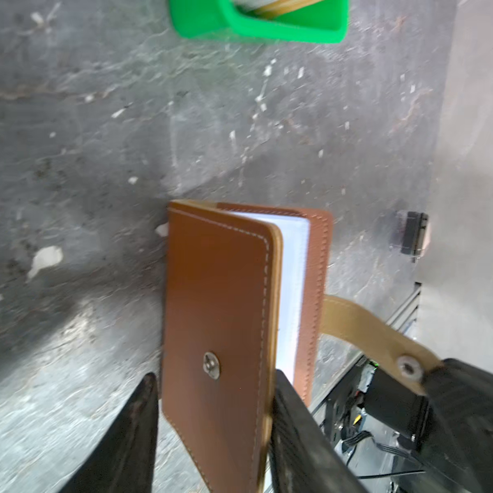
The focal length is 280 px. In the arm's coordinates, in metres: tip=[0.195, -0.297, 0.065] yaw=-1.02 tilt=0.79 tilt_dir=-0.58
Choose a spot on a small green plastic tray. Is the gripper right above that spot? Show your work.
Small green plastic tray: at (207, 19)
Where the gripper would land: (211, 392)
Gap right in the picture ≈ 0.020 m
Gap up in the picture ≈ 0.124 m
Picture right, in the arm's axes = (cos(yaw), sin(yaw)) = (cos(-1.02), sin(-1.02)) = (0.523, -0.852)
Picture up, in the arm's axes = (-sin(yaw), cos(yaw)) = (0.852, 0.523)
Move = gap right · picture right + gap up · picture up = 0.020 · (0.523, -0.852) + 0.124 · (0.852, 0.523) = (0.116, 0.048) m
Target = tip + move = (0.195, -0.297) + (0.116, 0.048) = (0.311, -0.249) m
Length of the move = √(0.116² + 0.048²) = 0.126 m
Lined up (within 0.02 m)? 0.126 ≥ 0.02, so no
